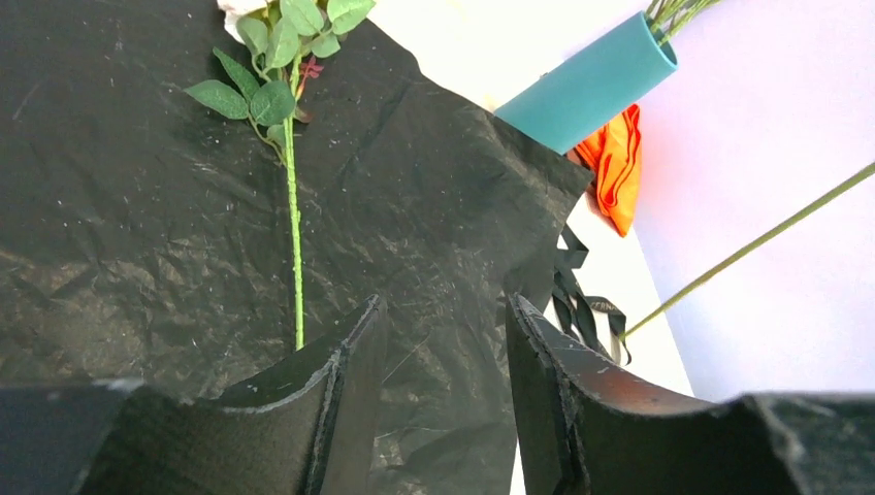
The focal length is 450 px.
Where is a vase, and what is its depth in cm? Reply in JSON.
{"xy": [600, 81], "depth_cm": 47.2}
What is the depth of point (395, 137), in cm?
46.0
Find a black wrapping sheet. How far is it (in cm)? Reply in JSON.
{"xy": [147, 265], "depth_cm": 26.9}
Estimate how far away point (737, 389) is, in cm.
72.1
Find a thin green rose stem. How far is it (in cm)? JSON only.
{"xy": [296, 62], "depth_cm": 37.1}
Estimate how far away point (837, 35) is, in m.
0.649
